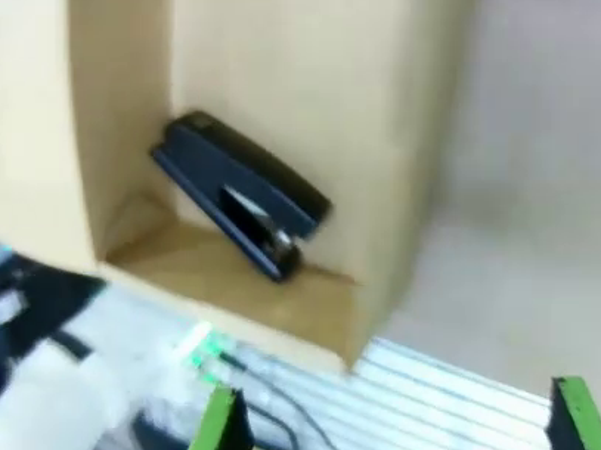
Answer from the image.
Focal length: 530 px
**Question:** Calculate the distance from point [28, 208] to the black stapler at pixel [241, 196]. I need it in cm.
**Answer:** It comes to 15.1 centimetres.

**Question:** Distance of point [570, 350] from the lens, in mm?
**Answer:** Looks like 290 millimetres.

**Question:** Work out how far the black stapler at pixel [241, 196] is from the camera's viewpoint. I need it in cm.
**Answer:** 32.7 centimetres, roughly.

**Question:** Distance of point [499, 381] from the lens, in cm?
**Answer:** I'd say 32.5 centimetres.

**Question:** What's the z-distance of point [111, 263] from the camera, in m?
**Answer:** Looks like 0.333 metres.

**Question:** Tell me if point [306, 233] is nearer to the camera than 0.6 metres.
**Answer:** Yes.

